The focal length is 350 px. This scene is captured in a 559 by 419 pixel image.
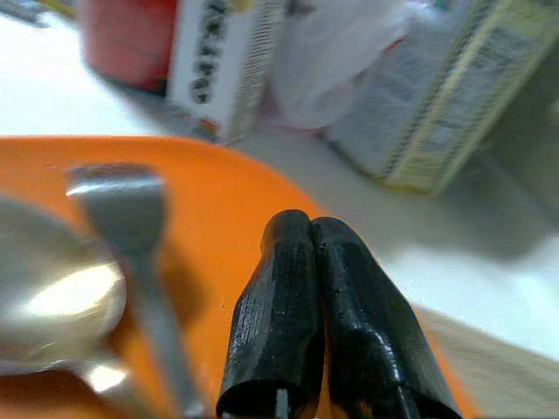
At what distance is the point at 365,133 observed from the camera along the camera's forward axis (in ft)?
0.803

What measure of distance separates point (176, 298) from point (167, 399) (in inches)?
1.23

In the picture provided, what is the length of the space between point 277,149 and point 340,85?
0.057 m

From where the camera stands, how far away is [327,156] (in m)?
0.260

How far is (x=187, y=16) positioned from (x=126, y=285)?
0.145 meters

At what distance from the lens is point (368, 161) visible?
249mm

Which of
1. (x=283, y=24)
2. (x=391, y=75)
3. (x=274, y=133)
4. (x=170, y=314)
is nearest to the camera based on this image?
(x=170, y=314)

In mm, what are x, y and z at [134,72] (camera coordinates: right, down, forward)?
(-91, -85, 228)

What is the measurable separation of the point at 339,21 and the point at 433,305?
0.517 feet

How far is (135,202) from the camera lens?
0.113 meters

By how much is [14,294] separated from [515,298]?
0.757 ft

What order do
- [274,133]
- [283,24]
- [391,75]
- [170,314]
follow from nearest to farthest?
[170,314], [283,24], [391,75], [274,133]

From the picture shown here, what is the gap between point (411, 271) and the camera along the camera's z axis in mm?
185

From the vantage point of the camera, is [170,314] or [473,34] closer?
[170,314]

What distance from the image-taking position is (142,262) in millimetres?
111

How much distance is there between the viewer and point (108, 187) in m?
0.111

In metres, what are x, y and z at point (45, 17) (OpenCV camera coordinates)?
(-0.183, -0.147, 0.281)

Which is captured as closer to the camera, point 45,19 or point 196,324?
point 196,324

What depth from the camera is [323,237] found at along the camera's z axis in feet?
0.266

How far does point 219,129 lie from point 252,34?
5.7cm

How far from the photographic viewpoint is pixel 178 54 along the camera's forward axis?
0.198m

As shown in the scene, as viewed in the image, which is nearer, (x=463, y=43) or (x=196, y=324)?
(x=196, y=324)

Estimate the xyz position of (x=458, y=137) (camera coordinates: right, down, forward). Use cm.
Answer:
(12.6, -4.6, 24.3)
